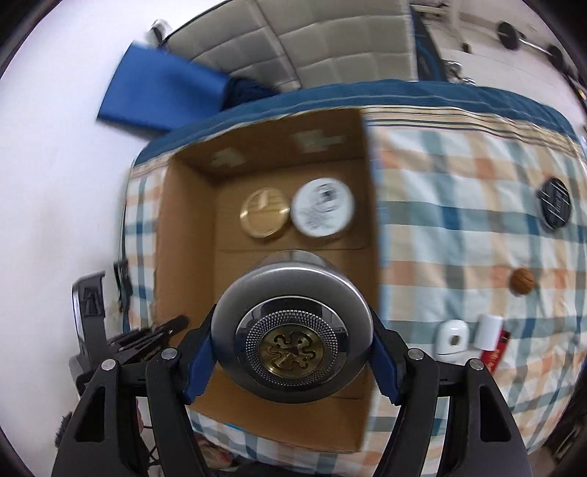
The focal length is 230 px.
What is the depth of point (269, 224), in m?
0.298
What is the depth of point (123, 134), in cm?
50.0
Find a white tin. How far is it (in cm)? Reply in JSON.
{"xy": [323, 211], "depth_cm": 26.1}
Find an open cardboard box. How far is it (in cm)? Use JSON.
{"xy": [183, 235], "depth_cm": 29.9}
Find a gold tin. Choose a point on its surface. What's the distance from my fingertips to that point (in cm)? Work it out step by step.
Where the fingertips would meet: pixel (293, 311), depth ≈ 12.9 cm
Gold tin: pixel (264, 216), depth ≈ 30.1 cm
Ahead = object depth - fingertip depth = 30.1 - 12.9 = 17.2 cm
Right of the fingertips ≈ -3.7 cm
Down from the fingertips ≈ -8.1 cm
Distance = √(ahead² + right² + down²) = √(17.2² + (-3.7)² + (-8.1)²) = 19.4 cm
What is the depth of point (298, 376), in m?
0.086
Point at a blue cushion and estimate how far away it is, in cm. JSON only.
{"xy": [161, 92], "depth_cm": 51.4}
